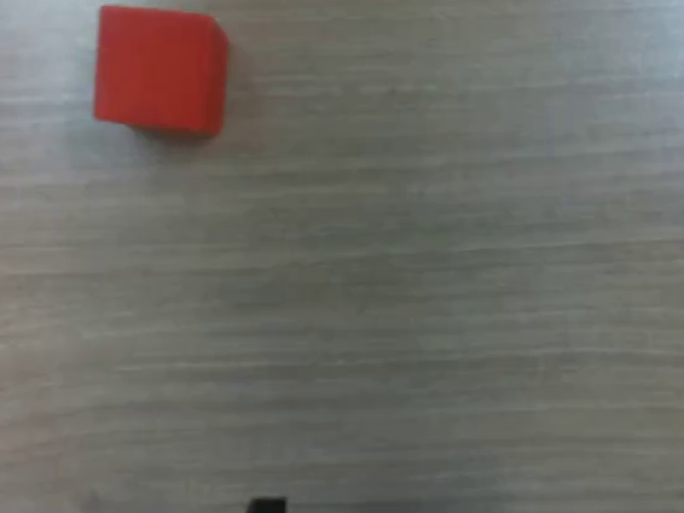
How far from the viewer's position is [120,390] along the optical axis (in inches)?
8.03

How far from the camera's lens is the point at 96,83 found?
169 millimetres

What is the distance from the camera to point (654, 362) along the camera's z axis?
0.662 feet

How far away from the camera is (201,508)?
208 millimetres

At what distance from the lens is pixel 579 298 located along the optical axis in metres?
0.20

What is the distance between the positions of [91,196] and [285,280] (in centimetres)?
5.6

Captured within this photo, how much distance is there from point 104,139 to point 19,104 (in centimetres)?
2.3

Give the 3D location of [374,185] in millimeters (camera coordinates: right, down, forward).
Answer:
(9, -19, 197)

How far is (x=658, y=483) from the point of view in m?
0.21

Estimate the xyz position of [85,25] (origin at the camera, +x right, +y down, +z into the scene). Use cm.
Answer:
(-6.6, -5.9, 19.3)

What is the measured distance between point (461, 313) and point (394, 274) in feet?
0.07

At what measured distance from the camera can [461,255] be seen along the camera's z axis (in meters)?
0.20

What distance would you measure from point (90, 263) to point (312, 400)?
0.232 ft

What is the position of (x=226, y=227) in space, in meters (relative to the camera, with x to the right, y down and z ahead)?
(-0.031, -0.008, 0.198)

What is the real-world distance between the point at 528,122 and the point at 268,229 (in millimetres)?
74

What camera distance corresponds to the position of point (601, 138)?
195 mm

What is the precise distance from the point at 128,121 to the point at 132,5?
40 mm

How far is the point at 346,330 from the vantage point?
20.1cm
